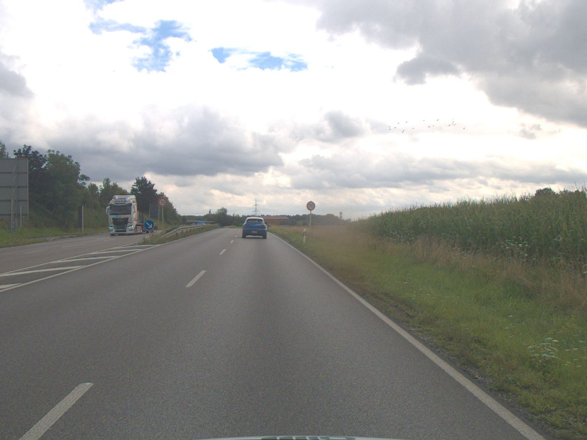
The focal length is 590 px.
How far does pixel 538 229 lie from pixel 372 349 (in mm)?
9876

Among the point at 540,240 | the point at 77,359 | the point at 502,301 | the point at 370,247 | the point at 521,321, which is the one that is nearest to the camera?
the point at 77,359

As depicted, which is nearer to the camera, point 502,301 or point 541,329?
point 541,329

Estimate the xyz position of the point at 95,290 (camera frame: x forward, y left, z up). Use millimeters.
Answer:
(12247, 4130, -1412)

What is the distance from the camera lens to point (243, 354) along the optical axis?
6793 millimetres

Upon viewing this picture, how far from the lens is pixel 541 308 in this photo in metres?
10.9

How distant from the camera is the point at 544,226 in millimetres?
15037

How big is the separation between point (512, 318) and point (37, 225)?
210ft

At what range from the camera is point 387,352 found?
704 cm

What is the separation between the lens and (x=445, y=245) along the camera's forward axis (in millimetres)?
19700

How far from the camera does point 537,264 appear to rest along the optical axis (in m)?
13.3

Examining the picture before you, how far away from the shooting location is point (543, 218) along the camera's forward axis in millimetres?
15208

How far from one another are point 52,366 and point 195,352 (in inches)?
60.7

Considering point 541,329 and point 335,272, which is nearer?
point 541,329

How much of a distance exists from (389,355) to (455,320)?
8.90 feet

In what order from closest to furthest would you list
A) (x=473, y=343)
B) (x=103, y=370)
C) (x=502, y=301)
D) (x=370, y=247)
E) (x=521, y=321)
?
(x=103, y=370)
(x=473, y=343)
(x=521, y=321)
(x=502, y=301)
(x=370, y=247)

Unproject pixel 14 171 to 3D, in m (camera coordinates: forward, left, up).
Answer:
(43.90, 20.95, 3.51)

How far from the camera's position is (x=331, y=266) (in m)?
19.1

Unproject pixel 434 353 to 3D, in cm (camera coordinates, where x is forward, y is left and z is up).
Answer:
(699, -165, -149)

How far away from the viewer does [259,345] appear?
7.20 m

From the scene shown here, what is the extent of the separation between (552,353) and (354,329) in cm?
270

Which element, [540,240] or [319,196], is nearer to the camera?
[540,240]

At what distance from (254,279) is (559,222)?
764 centimetres
